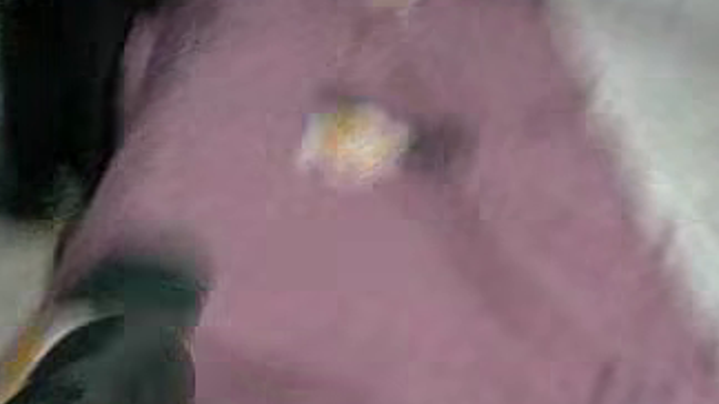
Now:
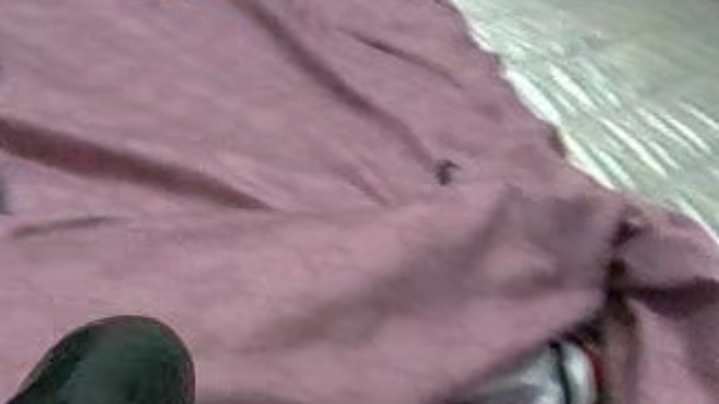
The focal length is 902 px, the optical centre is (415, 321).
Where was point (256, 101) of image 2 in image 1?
[432, 312]
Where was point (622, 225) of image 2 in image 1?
out of view
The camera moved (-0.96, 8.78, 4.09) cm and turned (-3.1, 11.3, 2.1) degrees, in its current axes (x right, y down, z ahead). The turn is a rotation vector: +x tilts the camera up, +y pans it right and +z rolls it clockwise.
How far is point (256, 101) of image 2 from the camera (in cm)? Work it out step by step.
Match in image 1: (432, 312)
Lens distortion: small
Corrected for the turn = (432, 312) rotated by (3.1, -11.3, -2.1) degrees = (251, 265)
Disparity in y = 265 - 101 = 164 px
Pixels from centre = 265 - 321 = -56 px
Depth = (focal length * move down - pixels from centre * move ahead) / disparity = (902 * 8.78 - (-56) * 4.09) / 164 = (7919.56 - (-229.04)) / 164 = 8148.6 / 164 = 49.7 cm
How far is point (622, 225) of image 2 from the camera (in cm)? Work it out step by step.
Match in image 1: out of view, so can't triangulate
Depth ~ 35.0 cm
